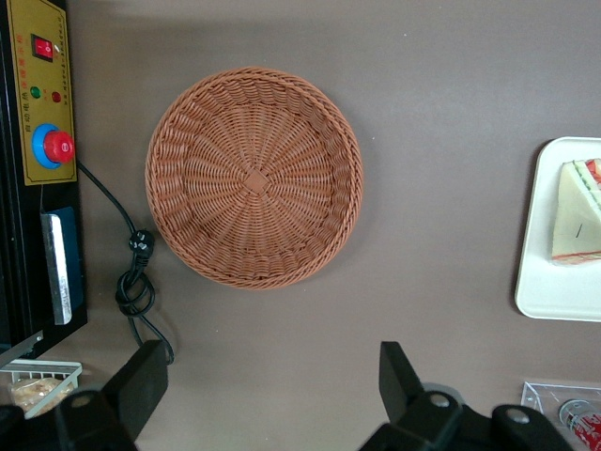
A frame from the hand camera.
- The gripper tips — how far from the reddish-brown wicker basket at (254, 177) (cm)?
- From the end effector fingertips to the reddish-brown wicker basket it is 38.7 cm.
